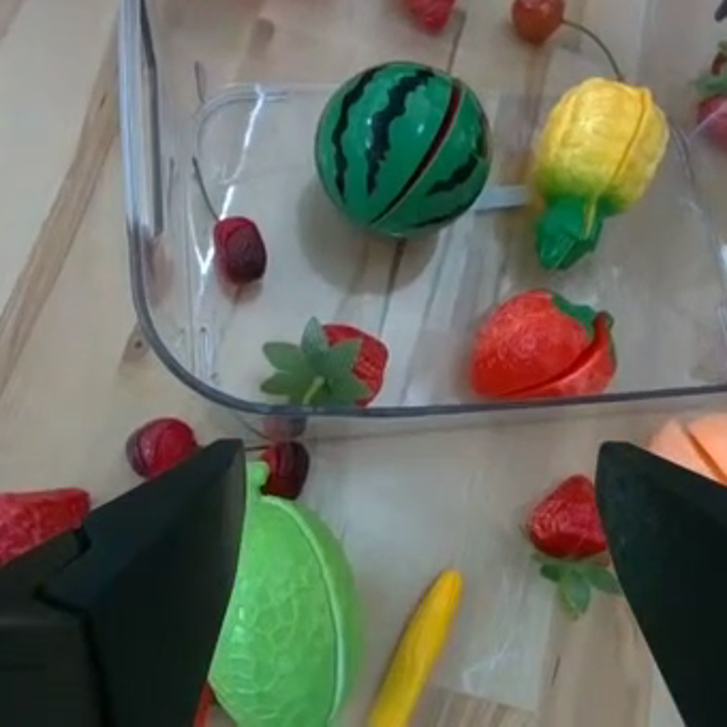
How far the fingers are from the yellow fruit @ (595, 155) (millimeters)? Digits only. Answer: 196
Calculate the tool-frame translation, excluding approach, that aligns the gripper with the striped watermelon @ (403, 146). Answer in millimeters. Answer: right: 3; up: 40
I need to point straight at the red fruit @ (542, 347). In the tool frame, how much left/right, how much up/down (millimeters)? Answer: right: 52; down: 25
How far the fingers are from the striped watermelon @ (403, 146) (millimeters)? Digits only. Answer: 144
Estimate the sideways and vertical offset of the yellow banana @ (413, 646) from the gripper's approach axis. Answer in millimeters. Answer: right: 7; down: 119
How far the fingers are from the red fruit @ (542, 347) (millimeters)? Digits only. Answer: 140
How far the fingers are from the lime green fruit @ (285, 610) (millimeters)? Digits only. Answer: 107
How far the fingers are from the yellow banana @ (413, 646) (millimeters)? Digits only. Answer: 148
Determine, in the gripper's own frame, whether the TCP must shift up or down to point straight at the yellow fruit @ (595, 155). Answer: up
